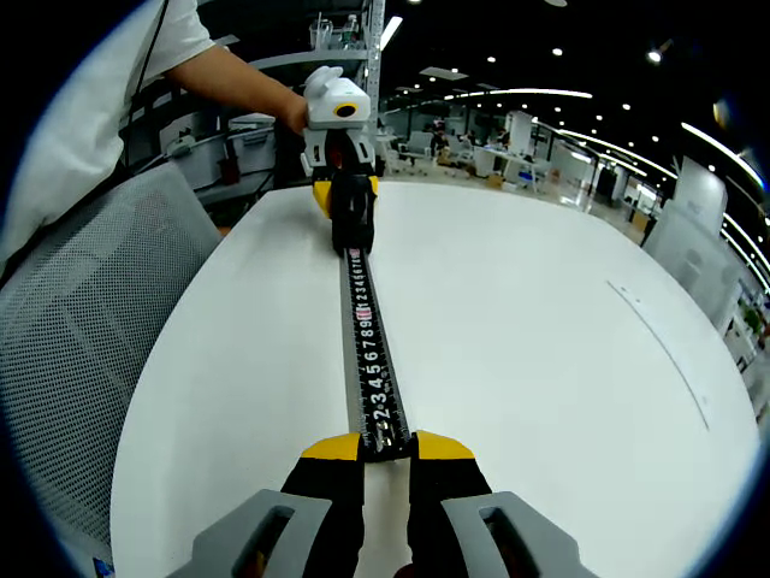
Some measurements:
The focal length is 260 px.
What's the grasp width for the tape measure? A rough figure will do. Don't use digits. Three centimetres
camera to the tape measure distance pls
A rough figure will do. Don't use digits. Twelve centimetres
